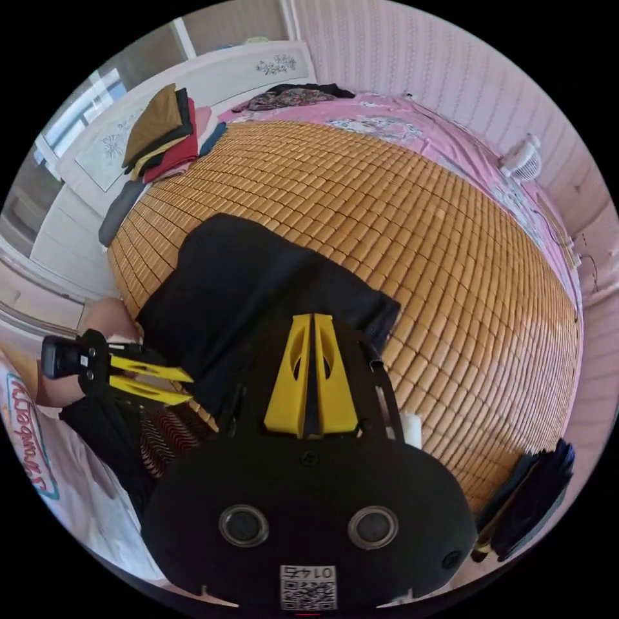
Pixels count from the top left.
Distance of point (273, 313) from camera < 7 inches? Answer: No
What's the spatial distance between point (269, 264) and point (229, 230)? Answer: 5.4 inches or so.
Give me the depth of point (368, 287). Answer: It's about 10.8 inches away.
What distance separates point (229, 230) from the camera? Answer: Estimated at 13.2 inches.
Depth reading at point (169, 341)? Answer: Roughly 11.3 inches.
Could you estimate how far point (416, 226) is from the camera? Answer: The depth is 12.6 inches.
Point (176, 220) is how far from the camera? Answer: Estimated at 15.0 inches.
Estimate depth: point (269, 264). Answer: Roughly 11.8 inches from the viewpoint.
